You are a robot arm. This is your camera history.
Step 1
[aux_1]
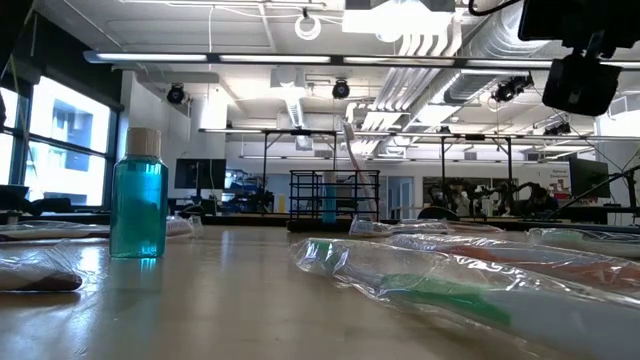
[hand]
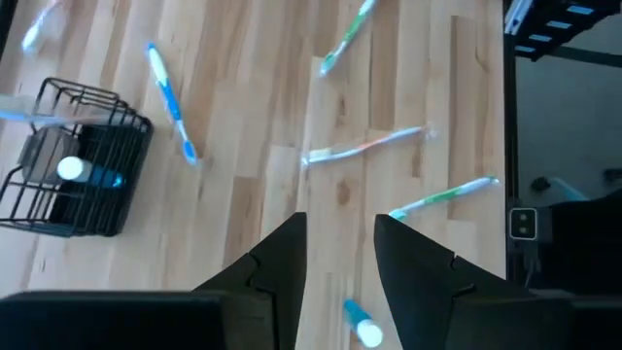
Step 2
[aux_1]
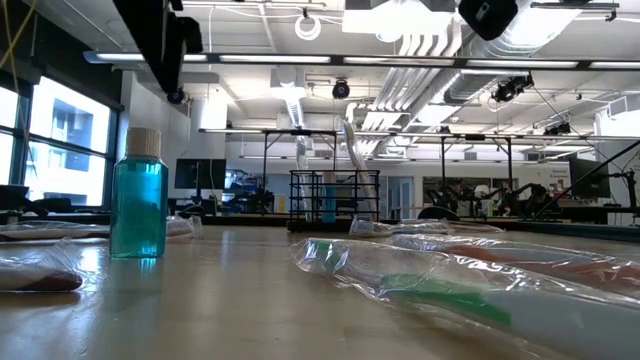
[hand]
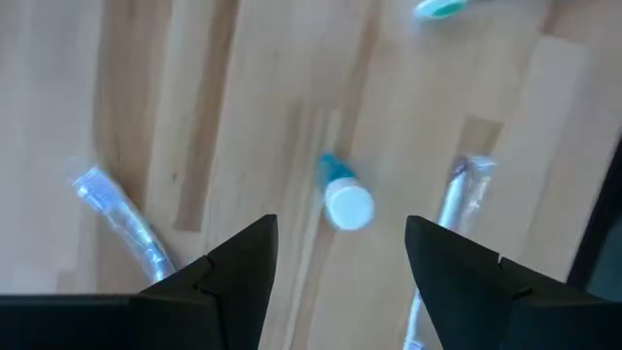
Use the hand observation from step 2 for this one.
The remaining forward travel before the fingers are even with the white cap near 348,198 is 4.6 cm.
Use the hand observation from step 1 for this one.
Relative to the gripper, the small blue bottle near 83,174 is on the left.
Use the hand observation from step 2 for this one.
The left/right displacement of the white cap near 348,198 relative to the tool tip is 0.7 cm right.
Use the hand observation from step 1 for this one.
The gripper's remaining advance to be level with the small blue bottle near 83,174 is 19.8 cm.
